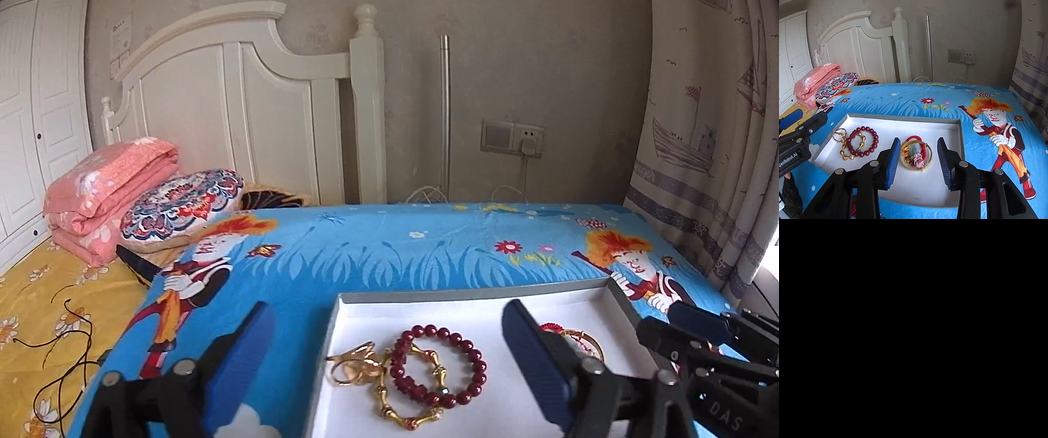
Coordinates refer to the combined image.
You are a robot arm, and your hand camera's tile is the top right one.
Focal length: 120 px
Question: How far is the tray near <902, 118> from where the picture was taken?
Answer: 26.3 centimetres.

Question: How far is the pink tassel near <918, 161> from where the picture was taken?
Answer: 17.9 centimetres.

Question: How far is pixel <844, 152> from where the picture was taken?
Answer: 22.1 centimetres.

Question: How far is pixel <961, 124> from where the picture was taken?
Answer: 22.1 centimetres.

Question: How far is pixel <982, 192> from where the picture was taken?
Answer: 12.9 centimetres.

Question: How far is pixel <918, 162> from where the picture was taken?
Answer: 17.9 centimetres.

